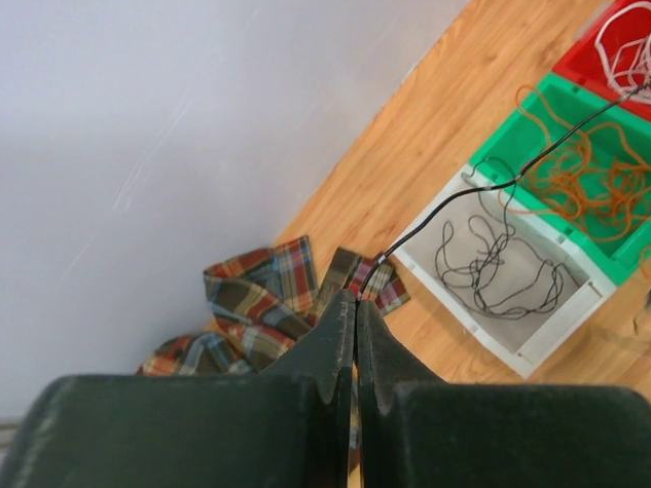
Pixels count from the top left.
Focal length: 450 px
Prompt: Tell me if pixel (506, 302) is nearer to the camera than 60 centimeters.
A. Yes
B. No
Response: A

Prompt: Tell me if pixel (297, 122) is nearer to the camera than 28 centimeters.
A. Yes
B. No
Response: B

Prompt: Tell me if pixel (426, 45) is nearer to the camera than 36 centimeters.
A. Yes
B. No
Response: B

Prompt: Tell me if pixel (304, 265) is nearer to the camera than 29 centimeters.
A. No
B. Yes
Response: A

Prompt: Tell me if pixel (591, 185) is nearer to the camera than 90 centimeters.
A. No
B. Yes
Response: B

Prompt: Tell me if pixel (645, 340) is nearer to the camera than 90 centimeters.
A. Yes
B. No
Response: A

